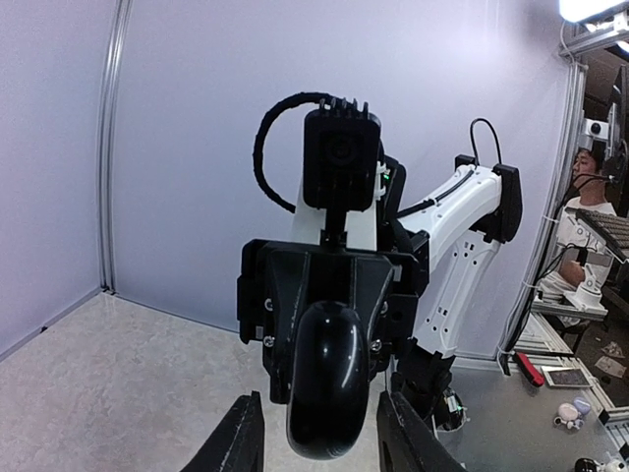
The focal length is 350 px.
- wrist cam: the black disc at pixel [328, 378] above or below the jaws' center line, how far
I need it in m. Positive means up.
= 0.019
